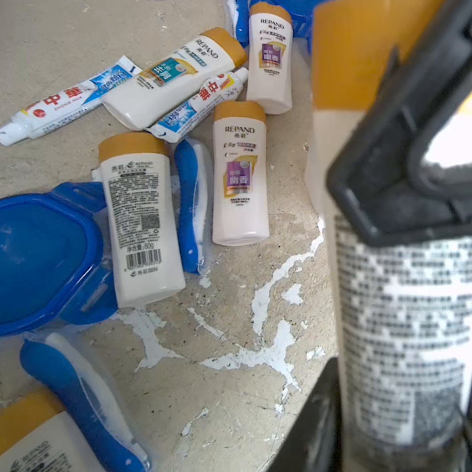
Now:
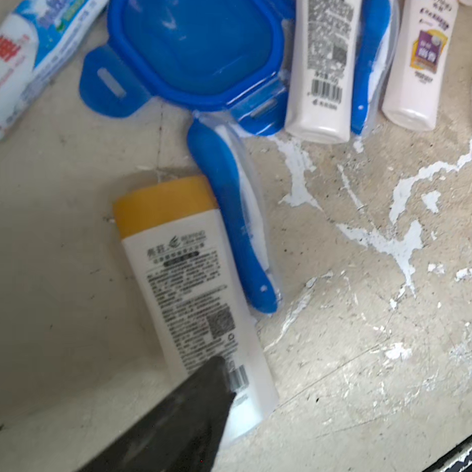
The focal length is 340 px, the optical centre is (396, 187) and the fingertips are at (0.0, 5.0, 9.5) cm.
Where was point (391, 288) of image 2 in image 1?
[272, 394]
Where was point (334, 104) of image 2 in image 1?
[153, 266]
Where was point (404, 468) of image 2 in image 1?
out of view
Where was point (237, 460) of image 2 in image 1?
out of view
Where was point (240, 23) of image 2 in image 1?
[52, 236]
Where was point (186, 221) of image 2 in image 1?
[27, 439]
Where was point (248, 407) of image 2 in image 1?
out of view
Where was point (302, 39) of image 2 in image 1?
[112, 224]
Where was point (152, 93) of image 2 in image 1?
out of view
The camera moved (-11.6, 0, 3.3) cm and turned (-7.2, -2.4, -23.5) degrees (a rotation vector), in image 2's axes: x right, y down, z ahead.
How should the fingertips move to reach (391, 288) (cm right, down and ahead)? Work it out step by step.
Match in image 1: (272, 394)
Lens distortion: small
With the camera's turn undone = (272, 394) rotated by (7.2, 2.4, 23.5) degrees = (235, 280)
Disparity in x = 235 - 391 = -156 px
Pixels from centre = 235 - 396 = -161 px
Depth = (focal length * move right - pixels from centre * move ahead) / disparity = (340 * (-11.6) - (-161) * 3.3) / (-156) = (-3944 - (-531.3)) / (-156) = -3412.7 / (-156) = 21.9 cm
Right of the camera: about -0.4 cm
Down from the camera: about 6.1 cm
Offset = (right, down, depth) - fingertips = (-0.4, 6.1, 21.9) - (0.0, 5.0, 9.5) = (-0.4, 1.1, 12.4) cm
Would closing now pinch that exact spot? no
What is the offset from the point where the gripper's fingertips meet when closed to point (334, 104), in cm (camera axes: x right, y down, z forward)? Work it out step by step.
Match in image 1: (153, 266)
Lens distortion: small
With the camera's turn undone = (153, 266) rotated by (7.2, 2.4, 23.5) degrees = (172, 125)
Disparity in x = 172 - 334 = -162 px
Pixels from centre = 172 - 396 = -224 px
Depth = (focal length * move right - pixels from centre * move ahead) / disparity = (340 * (-11.6) - (-224) * 3.3) / (-162) = (-3944 - (-739.2)) / (-162) = -3204.8 / (-162) = 19.8 cm
Right of the camera: about -3.6 cm
Down from the camera: about -4.5 cm
Offset = (right, down, depth) - fingertips = (-3.6, -4.5, 19.8) - (0.0, 5.0, 9.5) = (-3.6, -9.5, 10.3) cm
Would closing now pinch that exact spot? no
